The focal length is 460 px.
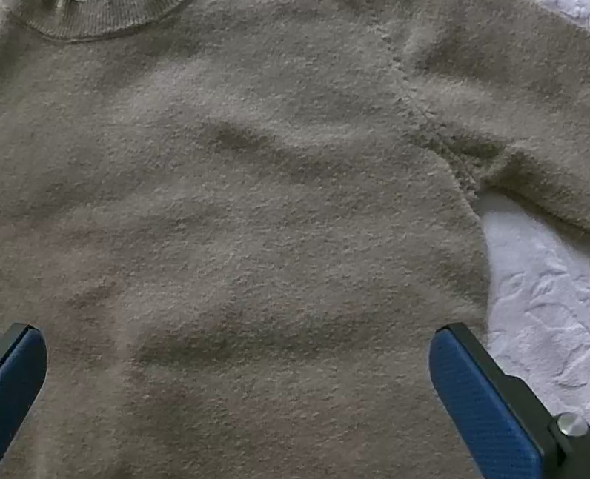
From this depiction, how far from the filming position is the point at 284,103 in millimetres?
253

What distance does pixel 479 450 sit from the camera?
0.091 m

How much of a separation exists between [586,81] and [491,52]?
7.2 centimetres

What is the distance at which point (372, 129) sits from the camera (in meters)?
0.250

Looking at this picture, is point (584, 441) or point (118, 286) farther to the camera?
point (118, 286)

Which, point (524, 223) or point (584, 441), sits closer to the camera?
point (584, 441)

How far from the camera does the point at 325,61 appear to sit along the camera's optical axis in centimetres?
25.4

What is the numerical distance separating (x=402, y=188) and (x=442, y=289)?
6.0cm

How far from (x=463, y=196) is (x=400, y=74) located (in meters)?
0.080

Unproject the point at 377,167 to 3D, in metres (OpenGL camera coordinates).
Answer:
(0.046, 0.039, -0.248)

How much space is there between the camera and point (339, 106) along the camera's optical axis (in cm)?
25.2

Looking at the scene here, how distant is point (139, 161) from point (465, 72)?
0.667 ft

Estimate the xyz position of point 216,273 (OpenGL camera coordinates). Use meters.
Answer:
(-0.042, -0.019, -0.244)

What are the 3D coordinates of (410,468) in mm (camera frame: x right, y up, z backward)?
(67, -129, -229)

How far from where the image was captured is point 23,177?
0.254 m

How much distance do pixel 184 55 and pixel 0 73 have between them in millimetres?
140

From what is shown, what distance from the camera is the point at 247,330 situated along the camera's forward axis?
9.41 inches

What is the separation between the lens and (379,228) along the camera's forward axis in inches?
9.64

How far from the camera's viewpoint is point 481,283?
0.241 m

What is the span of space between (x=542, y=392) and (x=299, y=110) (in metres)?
0.222
